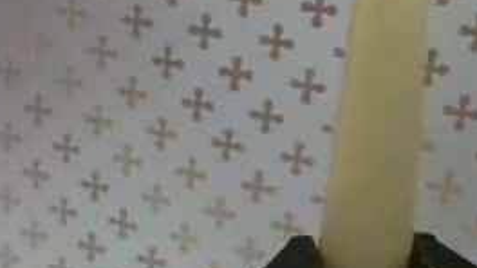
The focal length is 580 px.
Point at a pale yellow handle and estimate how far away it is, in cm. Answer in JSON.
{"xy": [367, 220], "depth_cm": 9.9}
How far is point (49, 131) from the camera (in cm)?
13.9
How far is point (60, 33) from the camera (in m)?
0.132
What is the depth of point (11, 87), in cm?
13.8
